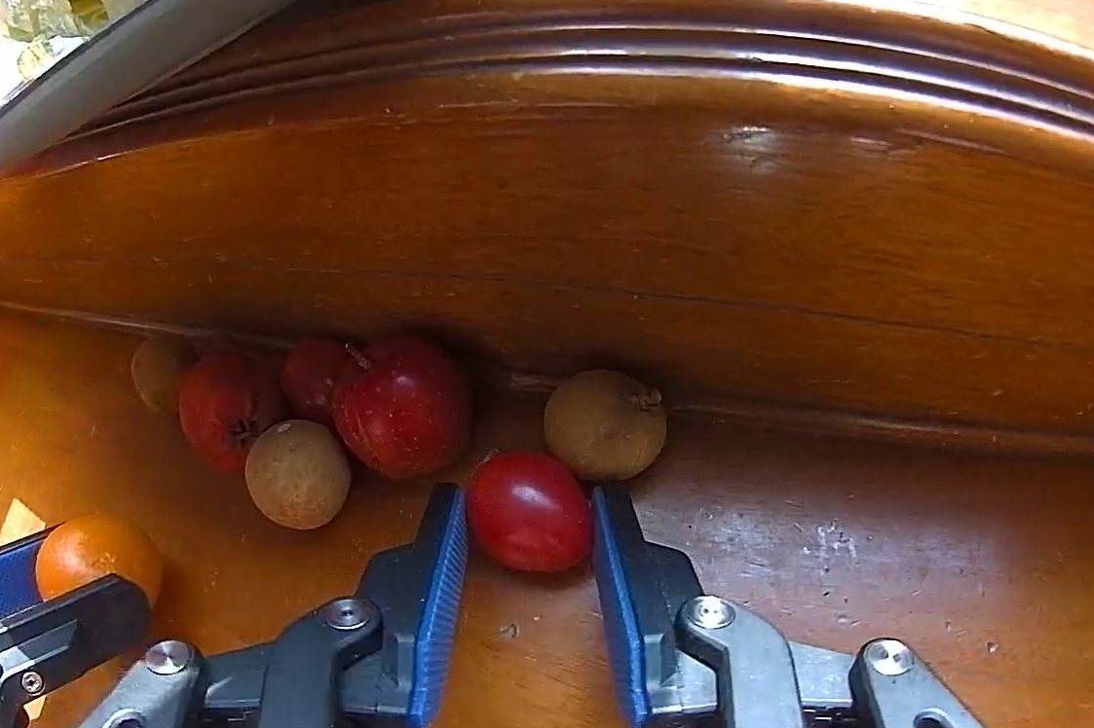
(1) From the camera's view, is it untrue that the red apple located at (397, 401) is not to the left of the small red fruit located at (230, 397)?
[1] yes
[2] no
Solution: 2
(2) Turn this picture upside down. Is the small red tomato located at (528, 511) then on the left or right of the small brownish fruit located at (295, 472)?
[1] left
[2] right
Solution: 1
(3) Which side of the small red fruit located at (230, 397), left or right in the camera view, faces away from the small red tomato located at (528, 511)?
[1] left
[2] right
Solution: 1
(4) If y grows downward from the top of the photo, does the small red tomato located at (528, 511) have a smaller y than the red apple?
[1] no
[2] yes
Solution: 1
(5) If I push the small brownish fruit located at (295, 472) from its left side, will it move toward the centre or away from the centre of the photo?
[1] away from the centre
[2] toward the centre
Solution: 2
